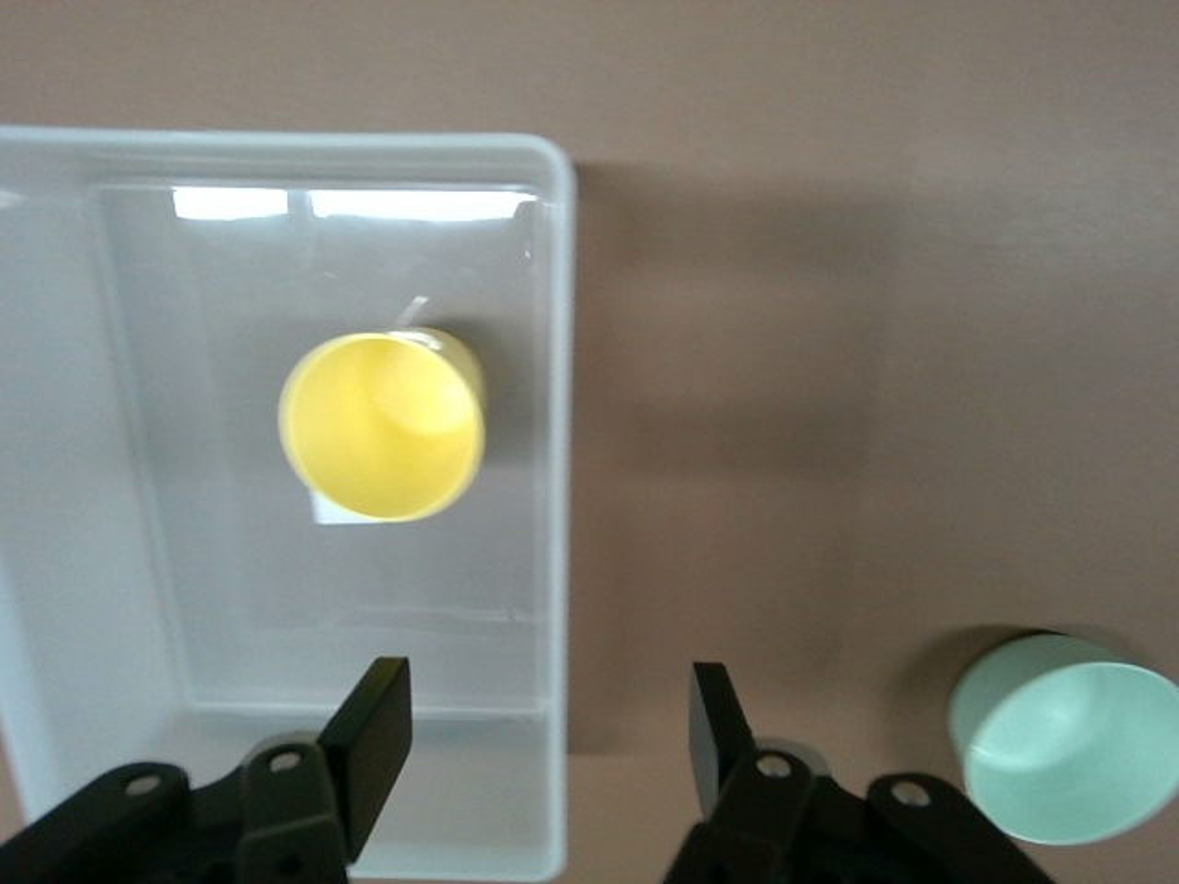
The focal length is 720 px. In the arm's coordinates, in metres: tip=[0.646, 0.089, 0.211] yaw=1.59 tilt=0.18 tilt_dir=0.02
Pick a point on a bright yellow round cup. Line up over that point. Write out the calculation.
Bright yellow round cup: at (378, 406)
Spot straight below the gripper: (569, 516)
Error right in the picture ~ -0.096 m
Error up in the picture ~ 0.032 m
Picture right, in the arm's axes = (cos(yaw), sin(yaw)) = (cos(1.59), sin(1.59)) = (-0.019, 1.000)
Picture up, in the arm's axes = (-sin(yaw), cos(yaw)) = (-1.000, -0.019)
Move = error right * picture right + error up * picture up = -0.096 * (-0.019, 1.000) + 0.032 * (-1.000, -0.019) = (-0.030, -0.097) m
New position = tip + move = (0.646, 0.089) + (-0.030, -0.097) = (0.616, -0.008) m
Length of the move = sqrt((-0.030)**2 + (-0.097)**2) = 0.102 m
Lined up before moving (within 0.02 m)? 0.102 >= 0.02, so no
